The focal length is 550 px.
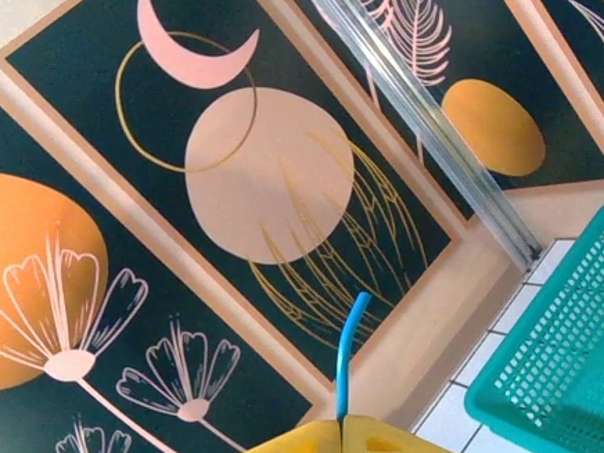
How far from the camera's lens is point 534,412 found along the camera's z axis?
0.610 meters

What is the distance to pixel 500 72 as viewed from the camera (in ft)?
2.328

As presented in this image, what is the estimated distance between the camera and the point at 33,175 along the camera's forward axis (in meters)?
0.677

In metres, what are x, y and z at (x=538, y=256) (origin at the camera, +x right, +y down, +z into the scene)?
(0.411, 0.053, 0.929)

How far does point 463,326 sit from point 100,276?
57.0cm

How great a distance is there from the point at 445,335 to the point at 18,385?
0.624 metres

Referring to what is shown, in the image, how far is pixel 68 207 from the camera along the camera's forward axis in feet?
2.270

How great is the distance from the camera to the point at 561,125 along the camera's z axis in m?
0.700

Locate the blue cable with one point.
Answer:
(344,359)

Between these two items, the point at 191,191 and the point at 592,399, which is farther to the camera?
the point at 191,191

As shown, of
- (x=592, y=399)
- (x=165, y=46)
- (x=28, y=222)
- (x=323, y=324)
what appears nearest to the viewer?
(x=592, y=399)

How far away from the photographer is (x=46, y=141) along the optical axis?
68.3cm

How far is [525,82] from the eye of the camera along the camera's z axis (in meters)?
0.691

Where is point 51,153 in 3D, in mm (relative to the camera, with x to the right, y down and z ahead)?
(-305, -89, 685)

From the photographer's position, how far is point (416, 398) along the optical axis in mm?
835

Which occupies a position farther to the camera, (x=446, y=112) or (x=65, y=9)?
(x=446, y=112)

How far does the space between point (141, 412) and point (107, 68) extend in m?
0.446

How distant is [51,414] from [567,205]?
0.769m
